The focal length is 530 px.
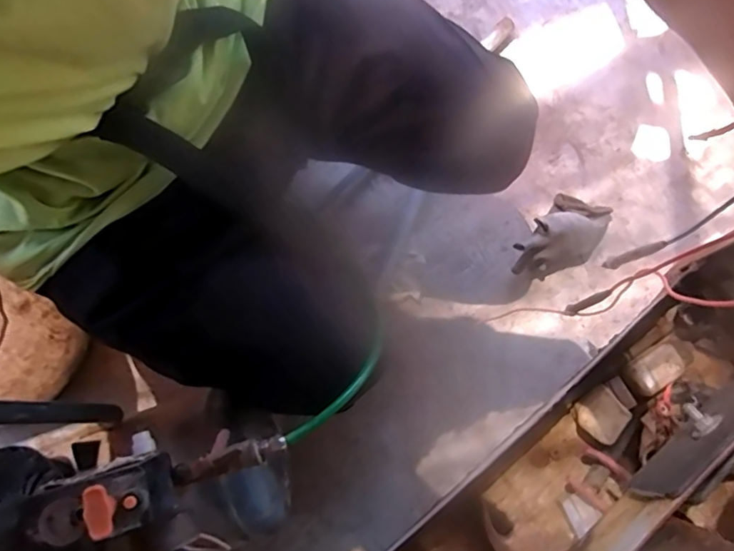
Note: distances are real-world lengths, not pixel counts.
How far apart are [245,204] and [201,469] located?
0.235 metres

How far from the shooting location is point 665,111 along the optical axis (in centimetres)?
80.1

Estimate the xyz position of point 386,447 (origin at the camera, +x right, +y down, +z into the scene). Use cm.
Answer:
(2.8, 22.9, 69.6)

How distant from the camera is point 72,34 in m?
0.253

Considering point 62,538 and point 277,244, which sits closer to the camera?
point 62,538

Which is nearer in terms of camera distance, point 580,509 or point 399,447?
point 580,509

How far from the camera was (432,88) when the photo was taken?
495mm

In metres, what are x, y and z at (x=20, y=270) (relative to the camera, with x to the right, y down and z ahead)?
(-0.312, -0.004, 0.503)

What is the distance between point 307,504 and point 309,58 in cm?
55.0

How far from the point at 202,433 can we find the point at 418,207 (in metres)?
0.431

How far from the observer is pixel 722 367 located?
23.53 inches

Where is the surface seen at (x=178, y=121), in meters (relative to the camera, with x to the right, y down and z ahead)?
(-0.149, -0.123, 0.435)

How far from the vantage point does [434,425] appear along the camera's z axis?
705 mm

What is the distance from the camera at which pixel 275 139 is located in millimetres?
501

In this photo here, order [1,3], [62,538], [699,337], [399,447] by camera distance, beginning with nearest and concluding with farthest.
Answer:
[1,3]
[62,538]
[699,337]
[399,447]

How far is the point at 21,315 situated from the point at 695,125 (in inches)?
38.58

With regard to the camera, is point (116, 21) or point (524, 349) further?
point (524, 349)

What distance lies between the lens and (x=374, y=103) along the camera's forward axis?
505 mm

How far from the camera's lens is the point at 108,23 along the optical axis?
0.266 meters

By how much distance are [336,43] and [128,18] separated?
0.241 meters

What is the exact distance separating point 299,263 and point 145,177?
0.502 ft

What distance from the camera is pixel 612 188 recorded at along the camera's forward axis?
77.4 cm

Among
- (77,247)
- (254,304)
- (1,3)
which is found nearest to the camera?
(1,3)
